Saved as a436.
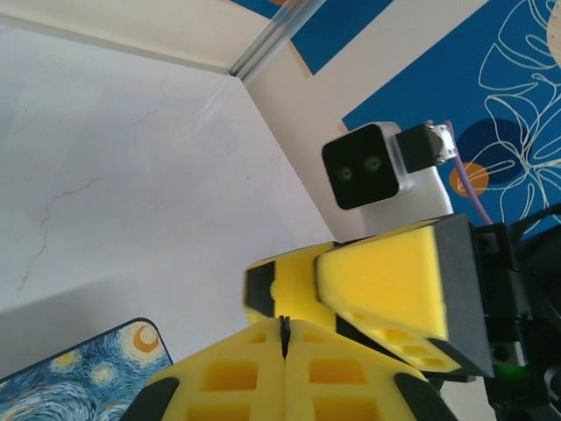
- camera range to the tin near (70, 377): 8.4 in
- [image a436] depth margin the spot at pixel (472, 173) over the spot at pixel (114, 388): 14.2 in
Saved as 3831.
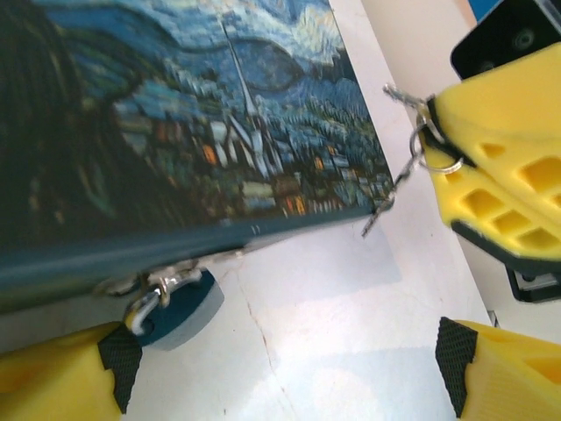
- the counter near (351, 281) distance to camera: 9.0 in
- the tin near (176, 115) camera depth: 2.1 in
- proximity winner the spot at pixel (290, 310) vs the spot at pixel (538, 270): the spot at pixel (538, 270)
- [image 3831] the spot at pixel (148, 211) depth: 1.8 in
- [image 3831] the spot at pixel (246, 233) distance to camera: 2.3 in
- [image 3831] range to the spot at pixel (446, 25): 20.2 in
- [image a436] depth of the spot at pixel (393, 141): 7.0 in
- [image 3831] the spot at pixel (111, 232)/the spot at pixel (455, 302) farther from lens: the spot at pixel (455, 302)
